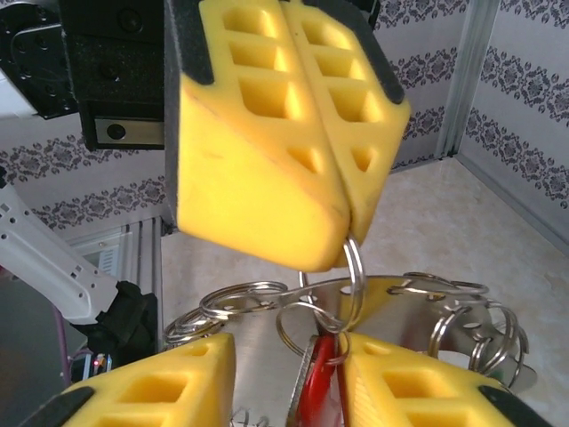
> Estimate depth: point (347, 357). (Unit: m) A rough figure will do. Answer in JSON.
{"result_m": 0.08}
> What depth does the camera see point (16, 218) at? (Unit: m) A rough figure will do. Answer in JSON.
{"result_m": 0.37}
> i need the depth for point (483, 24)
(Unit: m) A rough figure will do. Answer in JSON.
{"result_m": 0.68}
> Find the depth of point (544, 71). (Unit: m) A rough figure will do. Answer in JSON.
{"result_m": 0.61}
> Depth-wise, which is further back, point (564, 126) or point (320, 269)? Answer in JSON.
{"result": "point (564, 126)"}
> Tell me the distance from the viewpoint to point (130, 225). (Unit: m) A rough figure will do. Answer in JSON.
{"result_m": 0.79}
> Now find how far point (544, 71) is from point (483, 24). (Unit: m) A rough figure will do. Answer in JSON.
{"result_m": 0.16}
